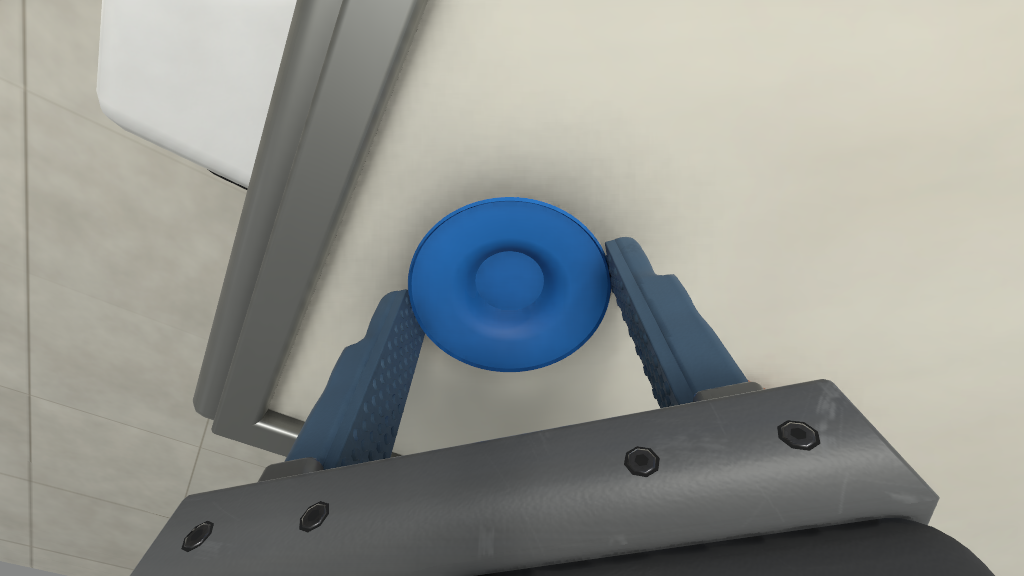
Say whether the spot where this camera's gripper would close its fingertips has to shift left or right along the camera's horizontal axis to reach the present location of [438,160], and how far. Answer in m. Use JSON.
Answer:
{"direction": "left", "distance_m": 0.025}

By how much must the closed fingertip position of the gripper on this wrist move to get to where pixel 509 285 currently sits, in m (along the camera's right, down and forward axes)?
(0.000, -0.001, 0.004)

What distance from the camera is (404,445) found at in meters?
0.224

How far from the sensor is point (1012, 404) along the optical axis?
0.211 metres

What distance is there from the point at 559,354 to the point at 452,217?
2.68 inches

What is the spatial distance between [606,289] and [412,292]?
0.225 feet

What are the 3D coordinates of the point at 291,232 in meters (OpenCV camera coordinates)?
(-0.080, -0.020, 0.152)

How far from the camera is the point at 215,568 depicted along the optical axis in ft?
0.204

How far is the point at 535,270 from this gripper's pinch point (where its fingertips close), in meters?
0.011

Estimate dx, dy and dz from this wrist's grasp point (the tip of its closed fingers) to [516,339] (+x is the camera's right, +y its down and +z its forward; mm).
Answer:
(3, 20, 7)

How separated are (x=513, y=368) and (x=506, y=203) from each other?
0.069 metres

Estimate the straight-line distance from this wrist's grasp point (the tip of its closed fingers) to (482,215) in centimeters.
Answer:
3.2

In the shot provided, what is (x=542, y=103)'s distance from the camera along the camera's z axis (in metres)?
0.138

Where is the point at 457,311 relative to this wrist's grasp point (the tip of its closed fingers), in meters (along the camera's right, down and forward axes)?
(-0.019, 0.009, 0.001)

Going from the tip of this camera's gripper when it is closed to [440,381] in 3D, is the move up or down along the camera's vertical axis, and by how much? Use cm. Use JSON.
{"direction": "down", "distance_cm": 4.4}

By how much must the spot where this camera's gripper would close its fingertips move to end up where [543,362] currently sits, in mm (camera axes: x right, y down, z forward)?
(13, 29, 12)

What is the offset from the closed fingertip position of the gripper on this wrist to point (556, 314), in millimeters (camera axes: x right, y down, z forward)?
(17, 10, 2)

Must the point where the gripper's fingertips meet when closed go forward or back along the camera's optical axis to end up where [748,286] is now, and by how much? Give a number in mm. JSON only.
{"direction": "forward", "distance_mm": 20}

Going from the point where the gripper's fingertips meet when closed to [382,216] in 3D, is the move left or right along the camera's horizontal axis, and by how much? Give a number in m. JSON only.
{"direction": "left", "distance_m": 0.048}

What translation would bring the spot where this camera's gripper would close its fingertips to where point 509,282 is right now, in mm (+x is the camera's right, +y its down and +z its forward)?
(0, -2, 3)
